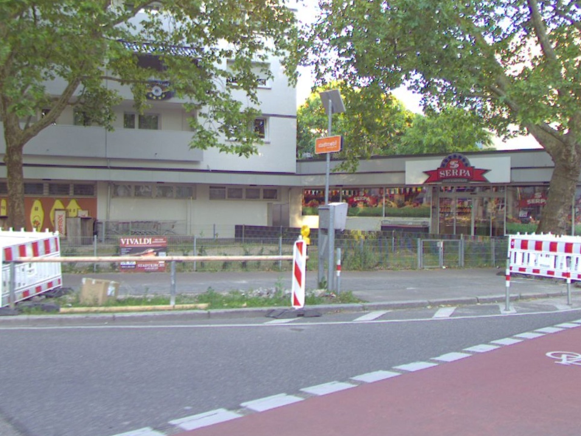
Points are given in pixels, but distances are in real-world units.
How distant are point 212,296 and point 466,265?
1080 centimetres

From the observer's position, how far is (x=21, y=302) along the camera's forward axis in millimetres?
8843

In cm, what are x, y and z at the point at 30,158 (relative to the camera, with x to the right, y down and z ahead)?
(-1206, -268, 2661)

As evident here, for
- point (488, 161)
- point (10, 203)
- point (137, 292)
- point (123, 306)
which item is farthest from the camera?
point (488, 161)

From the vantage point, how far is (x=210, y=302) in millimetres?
9995

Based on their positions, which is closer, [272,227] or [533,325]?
[533,325]

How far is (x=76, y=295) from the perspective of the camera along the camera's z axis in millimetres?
10318

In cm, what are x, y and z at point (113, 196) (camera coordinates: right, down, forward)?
(-855, -97, 2833)

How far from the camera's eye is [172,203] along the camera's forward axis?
29.6 metres

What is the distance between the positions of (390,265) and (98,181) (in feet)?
51.8

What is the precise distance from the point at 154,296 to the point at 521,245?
11.0 meters

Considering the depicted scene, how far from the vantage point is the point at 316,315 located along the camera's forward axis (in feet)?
31.9

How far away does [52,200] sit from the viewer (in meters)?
27.1

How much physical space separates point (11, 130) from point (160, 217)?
977 centimetres

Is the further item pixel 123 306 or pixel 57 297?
pixel 57 297

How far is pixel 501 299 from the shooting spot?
506 inches

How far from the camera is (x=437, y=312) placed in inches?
415

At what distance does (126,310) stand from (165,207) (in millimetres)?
20990

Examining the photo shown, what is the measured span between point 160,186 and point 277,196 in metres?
6.37

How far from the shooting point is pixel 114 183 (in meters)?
28.6

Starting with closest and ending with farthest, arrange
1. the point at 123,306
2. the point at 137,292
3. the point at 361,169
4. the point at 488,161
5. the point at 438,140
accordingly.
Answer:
the point at 123,306 → the point at 137,292 → the point at 488,161 → the point at 361,169 → the point at 438,140

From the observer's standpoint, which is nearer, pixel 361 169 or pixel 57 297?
pixel 57 297

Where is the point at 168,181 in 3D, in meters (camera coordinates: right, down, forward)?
(-6.12, -1.77, 29.76)
